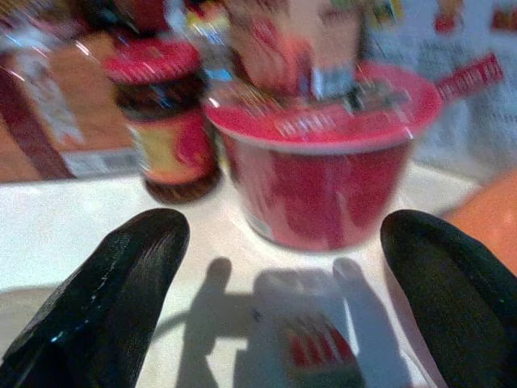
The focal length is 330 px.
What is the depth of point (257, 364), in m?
0.15
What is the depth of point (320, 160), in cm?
15.1
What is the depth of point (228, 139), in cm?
17.1
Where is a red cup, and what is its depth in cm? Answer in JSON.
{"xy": [317, 170], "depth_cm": 15.5}
